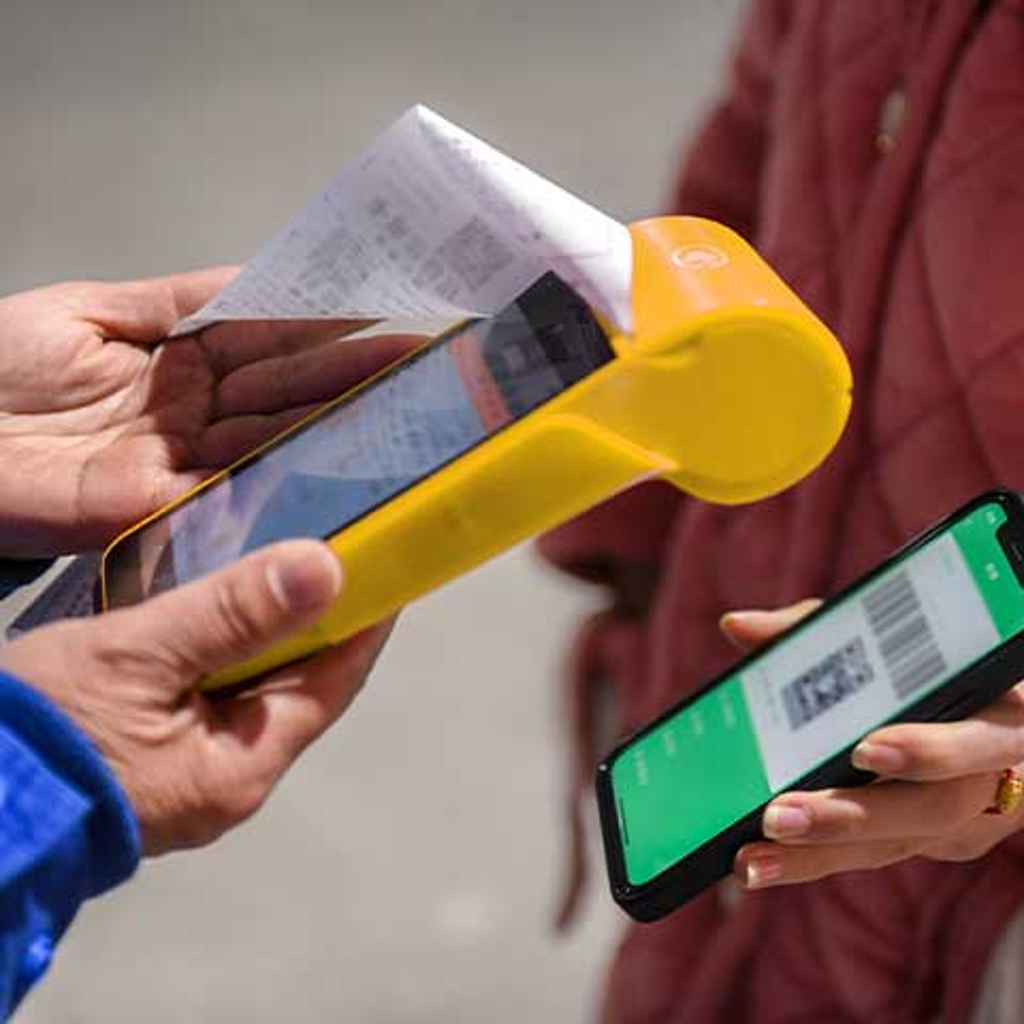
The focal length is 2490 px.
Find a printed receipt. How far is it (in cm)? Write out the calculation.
Location: (427, 240)
Endpoints: (176, 329), (624, 227)
Size in pixels = √((624 - 176)² + (329 - 227)²) = 459 px
Actual size ≈ 10.9 cm
Distance = focal length · actual size / size in pixels = 2490 · 10.9 / 459 = 59.1 cm
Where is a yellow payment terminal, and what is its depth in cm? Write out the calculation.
Location: (519, 436)
Endpoints: (103, 589), (820, 327)
Size in pixels = √((820 - 103)² + (589 - 327)²) = 763 px
Actual size ≈ 18.2 cm
Distance = focal length · actual size / size in pixels = 2490 · 18.2 / 763 = 59.4 cm
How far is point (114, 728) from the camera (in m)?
0.595
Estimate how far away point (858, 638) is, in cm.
67.8
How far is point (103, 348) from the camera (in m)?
0.715
